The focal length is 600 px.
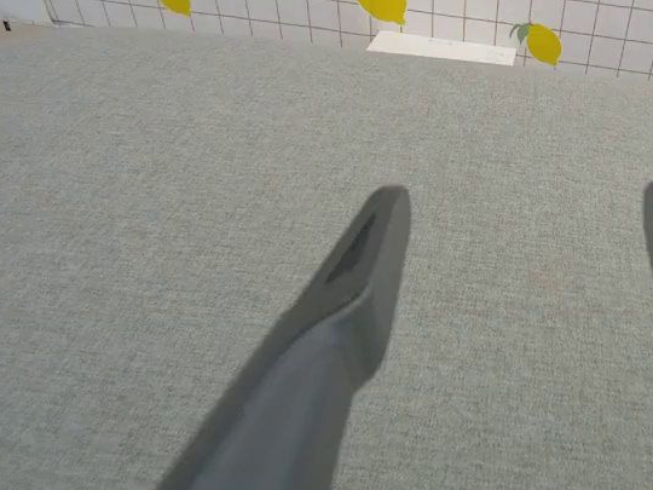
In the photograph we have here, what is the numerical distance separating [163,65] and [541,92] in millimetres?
236

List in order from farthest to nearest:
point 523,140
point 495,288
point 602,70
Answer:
1. point 602,70
2. point 523,140
3. point 495,288

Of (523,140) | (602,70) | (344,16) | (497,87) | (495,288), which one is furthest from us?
(344,16)

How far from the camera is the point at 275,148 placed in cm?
31.8

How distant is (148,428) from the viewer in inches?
8.51

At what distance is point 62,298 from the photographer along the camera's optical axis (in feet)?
0.865

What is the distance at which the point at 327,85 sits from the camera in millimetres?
366

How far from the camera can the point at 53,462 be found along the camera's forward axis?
215 millimetres

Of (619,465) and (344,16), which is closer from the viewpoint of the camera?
(619,465)

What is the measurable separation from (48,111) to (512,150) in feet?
0.838

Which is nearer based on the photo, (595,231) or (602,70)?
(595,231)

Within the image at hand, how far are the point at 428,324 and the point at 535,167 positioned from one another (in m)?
0.108

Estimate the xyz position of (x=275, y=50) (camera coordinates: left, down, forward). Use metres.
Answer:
(0.035, -0.131, 0.412)

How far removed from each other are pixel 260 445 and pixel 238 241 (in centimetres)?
20.1

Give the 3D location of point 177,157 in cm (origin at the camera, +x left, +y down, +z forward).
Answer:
(7.1, -4.4, 32.2)

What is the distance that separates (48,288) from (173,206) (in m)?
0.056

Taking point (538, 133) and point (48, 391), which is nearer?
point (48, 391)

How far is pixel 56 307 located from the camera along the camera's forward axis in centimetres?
26.0

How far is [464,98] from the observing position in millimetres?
341

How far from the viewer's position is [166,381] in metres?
0.227

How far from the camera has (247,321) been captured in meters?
0.239

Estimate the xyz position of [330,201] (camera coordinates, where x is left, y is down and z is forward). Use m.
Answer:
(-0.002, -0.020, 0.281)

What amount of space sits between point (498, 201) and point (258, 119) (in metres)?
0.143
